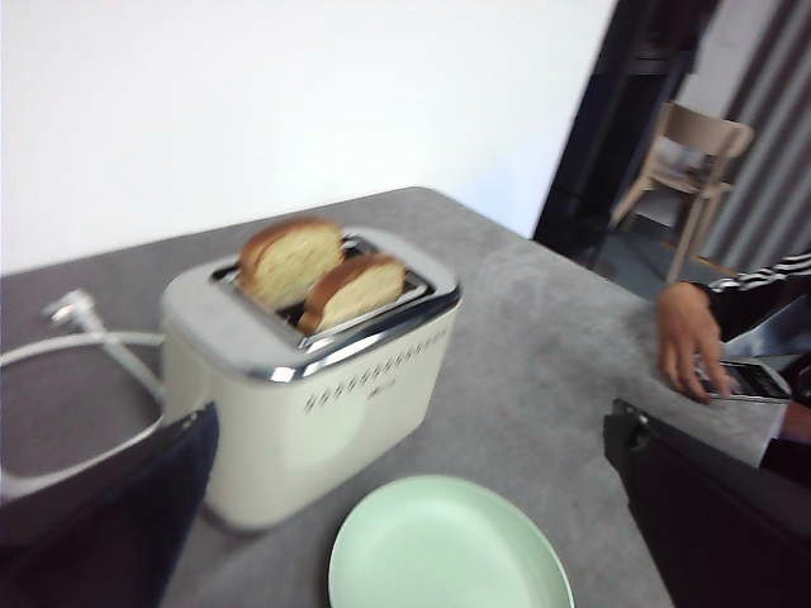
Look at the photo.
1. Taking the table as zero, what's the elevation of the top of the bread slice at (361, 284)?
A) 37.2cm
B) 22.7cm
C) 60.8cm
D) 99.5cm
B)
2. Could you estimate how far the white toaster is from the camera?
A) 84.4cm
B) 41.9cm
B)
